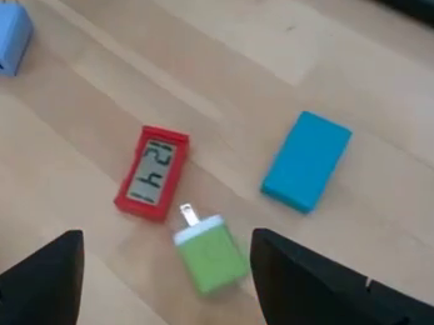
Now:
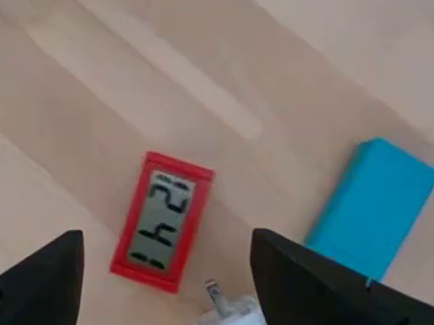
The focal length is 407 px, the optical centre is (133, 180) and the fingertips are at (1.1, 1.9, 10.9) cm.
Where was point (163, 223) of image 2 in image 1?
[154, 172]
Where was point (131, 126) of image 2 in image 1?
[134, 118]
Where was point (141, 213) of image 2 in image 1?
[138, 166]
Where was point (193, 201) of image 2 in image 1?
[175, 157]
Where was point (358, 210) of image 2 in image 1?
[294, 156]
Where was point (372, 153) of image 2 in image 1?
[301, 120]
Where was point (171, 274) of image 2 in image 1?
[159, 206]
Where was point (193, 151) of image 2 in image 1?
[177, 131]
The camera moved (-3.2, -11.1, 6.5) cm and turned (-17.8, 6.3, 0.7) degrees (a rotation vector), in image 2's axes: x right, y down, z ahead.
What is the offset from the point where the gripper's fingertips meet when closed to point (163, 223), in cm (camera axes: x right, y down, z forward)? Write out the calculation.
Match in image 1: (154, 172)
Lens distortion: small
Corrected for the turn = (154, 172) rotated by (17.8, -6.3, -0.7) degrees = (108, 40)
Parallax in y = 40 - 223 = -183 px
Pixels from centre = 40 - 180 = -140 px
Depth = (focal length * move down - pixels from centre * move ahead) / parallax = (407 * (-11.1) - (-140) * 6.5) / (-183) = (-4517.7 - (-910)) / (-183) = -3607.7 / (-183) = 19.7 cm
Right of the camera = (x - centre x) * depth / focal length = (163 - 133) * 19.7 / 407 = 1.5 cm
Down from the camera = (y - centre y) * depth / focal length = (223 - 180) * 19.7 / 407 = 2.1 cm
From the fingertips = (right, down, depth) - fingertips = (1.5, 2.1, 19.7) - (1.1, 1.9, 10.9) = (0.4, 0.2, 8.8) cm
Would closing now pinch that exact spot? no
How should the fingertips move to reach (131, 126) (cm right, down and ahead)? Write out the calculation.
Match in image 1: (134, 118)
Lens distortion: small
Corrected for the turn = (134, 118) rotated by (17.8, -6.3, -0.7) degrees = (85, -23)
Parallax in y = -23 - 126 = -149 px
Pixels from centre = -23 - 180 = -203 px
Depth = (focal length * move down - pixels from centre * move ahead) / parallax = (407 * (-11.1) - (-203) * 6.5) / (-149) = (-4517.7 - (-1319.5)) / (-149) = -3198.2 / (-149) = 21.5 cm
Right of the camera = (x - centre x) * depth / focal length = (131 - 133) * 21.5 / 407 = -0.1 cm
Down from the camera = (y - centre y) * depth / focal length = (126 - 180) * 21.5 / 407 = -2.9 cm
From the fingertips = (right, down, depth) - fingertips = (-0.1, -2.9, 21.5) - (1.1, 1.9, 10.9) = (-1.2, -4.8, 10.6) cm
Would closing now pinch that exact spot? no
